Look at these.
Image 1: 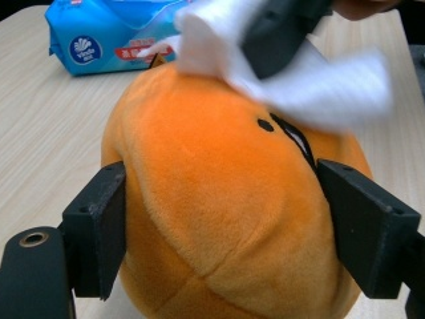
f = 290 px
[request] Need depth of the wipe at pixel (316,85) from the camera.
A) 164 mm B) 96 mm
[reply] B
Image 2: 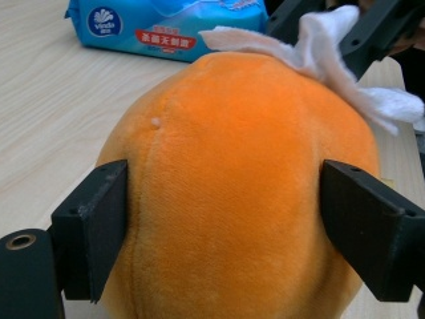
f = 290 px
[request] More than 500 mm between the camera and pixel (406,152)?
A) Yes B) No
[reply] B
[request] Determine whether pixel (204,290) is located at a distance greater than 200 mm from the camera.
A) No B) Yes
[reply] A
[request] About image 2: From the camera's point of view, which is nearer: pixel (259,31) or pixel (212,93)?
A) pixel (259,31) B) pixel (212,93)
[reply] B
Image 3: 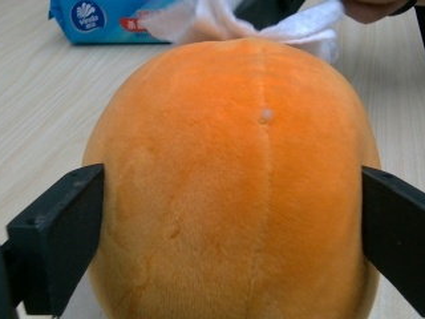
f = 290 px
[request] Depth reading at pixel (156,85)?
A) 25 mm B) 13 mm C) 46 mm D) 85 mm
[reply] D
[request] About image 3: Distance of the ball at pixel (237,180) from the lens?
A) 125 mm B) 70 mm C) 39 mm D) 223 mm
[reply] B
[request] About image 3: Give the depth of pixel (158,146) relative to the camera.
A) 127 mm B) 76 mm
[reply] B
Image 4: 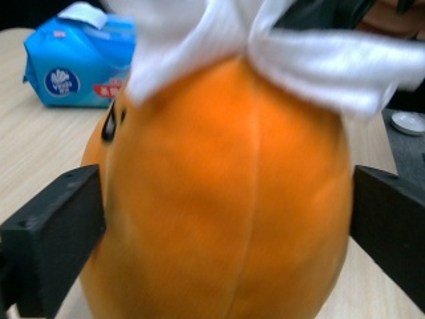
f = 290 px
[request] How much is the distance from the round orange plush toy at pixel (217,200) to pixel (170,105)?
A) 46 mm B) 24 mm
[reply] B
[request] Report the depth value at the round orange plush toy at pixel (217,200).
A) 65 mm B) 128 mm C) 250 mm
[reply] A
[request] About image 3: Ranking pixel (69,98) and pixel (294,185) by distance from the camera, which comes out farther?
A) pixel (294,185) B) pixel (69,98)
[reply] B
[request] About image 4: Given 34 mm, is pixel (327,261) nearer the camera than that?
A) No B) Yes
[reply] A
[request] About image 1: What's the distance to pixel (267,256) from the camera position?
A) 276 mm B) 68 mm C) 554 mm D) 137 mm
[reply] B
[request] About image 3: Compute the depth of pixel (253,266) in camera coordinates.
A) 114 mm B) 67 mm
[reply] B
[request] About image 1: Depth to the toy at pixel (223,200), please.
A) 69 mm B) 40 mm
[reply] A
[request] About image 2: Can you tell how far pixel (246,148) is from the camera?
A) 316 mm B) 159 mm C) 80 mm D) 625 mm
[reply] C
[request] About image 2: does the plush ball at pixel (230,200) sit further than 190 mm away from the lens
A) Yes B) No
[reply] B
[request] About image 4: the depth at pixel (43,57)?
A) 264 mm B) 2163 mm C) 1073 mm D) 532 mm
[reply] A
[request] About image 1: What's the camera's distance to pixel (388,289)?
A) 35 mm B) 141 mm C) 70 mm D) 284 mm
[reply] C
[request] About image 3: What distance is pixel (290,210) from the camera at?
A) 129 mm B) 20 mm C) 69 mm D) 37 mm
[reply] C
